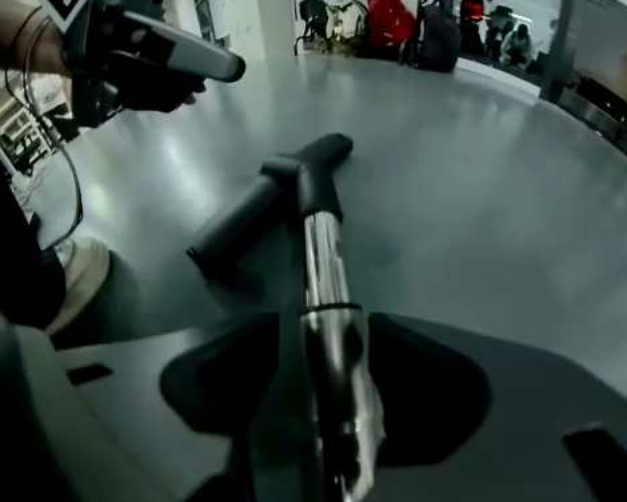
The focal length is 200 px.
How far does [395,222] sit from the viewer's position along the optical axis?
0.718 feet

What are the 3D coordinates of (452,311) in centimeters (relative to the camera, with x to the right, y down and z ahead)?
(12.5, 6.0, 16.2)

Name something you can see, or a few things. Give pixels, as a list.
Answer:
- shiny vacuum wand [323,265]
- grey floor [511,196]

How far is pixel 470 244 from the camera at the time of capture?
19.4cm

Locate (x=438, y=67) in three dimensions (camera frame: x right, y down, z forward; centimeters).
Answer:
(76.2, -105.5, 74.9)

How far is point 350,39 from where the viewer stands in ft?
3.181

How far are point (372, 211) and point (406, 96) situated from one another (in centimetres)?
53.2

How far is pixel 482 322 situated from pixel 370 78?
2.970 feet

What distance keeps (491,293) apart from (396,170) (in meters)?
0.205

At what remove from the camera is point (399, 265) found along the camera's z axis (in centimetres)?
19.1

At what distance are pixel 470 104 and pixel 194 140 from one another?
0.849 metres

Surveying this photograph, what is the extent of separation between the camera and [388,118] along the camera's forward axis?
0.372 meters

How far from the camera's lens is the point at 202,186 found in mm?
278

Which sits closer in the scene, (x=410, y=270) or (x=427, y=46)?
(x=410, y=270)

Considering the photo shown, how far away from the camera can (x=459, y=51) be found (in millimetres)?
670

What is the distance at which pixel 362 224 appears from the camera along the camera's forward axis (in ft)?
0.722

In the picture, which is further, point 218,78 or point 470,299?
point 470,299
